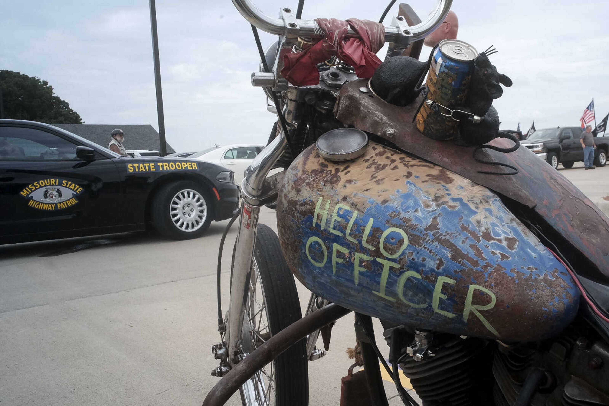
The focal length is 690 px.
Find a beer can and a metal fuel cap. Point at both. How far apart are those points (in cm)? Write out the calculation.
Beer can: at (446, 87), depth ~ 104.2 cm
Metal fuel cap: at (342, 144), depth ~ 112.2 cm
Offset across the image ~ 17.3 cm
Depth offset = 112.2 - 104.2 = 8.0 cm
Total distance = sqrt(offset across the image**2 + depth offset**2) = sqrt(17.3**2 + 8.0**2) = 19.1 cm
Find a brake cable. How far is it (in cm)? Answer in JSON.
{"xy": [273, 92], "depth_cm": 141.6}
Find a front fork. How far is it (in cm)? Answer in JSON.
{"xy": [247, 237], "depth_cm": 156.0}
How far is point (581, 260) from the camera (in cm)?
103.9
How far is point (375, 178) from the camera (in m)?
1.07
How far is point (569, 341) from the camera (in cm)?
98.2
